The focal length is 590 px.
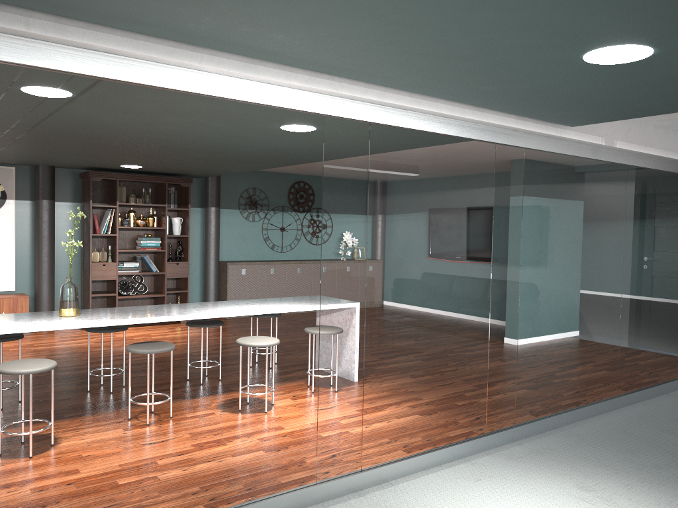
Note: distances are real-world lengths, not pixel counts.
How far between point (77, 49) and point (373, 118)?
4.57 feet

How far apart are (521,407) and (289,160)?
3.41 metres

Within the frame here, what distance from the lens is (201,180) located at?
28.3ft

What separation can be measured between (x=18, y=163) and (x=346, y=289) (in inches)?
227

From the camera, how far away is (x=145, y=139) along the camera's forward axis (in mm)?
4813

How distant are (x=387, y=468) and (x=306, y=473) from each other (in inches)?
17.8

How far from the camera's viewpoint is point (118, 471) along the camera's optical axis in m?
3.18

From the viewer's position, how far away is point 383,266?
120 inches

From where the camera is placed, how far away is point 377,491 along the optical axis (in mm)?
3009

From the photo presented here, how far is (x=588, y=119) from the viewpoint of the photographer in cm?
353

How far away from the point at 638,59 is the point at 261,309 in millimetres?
3131

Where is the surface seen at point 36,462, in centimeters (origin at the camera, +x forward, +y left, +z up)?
(327, 169, -116)

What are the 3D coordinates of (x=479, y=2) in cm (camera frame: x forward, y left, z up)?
(178, -43, 76)

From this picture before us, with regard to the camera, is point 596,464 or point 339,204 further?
point 596,464

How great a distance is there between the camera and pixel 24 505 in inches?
109

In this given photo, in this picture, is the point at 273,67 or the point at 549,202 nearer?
the point at 273,67

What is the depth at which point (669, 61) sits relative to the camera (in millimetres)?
2333

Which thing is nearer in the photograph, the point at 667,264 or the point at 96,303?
the point at 667,264

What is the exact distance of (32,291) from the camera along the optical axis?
7.35m

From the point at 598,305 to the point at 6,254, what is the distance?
21.6 ft

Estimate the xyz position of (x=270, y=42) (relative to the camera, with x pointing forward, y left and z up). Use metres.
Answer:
(2.21, 0.26, 0.80)

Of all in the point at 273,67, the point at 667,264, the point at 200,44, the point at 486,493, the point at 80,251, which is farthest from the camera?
the point at 80,251

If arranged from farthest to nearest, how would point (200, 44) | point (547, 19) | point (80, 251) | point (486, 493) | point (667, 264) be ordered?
point (80, 251) → point (667, 264) → point (486, 493) → point (200, 44) → point (547, 19)
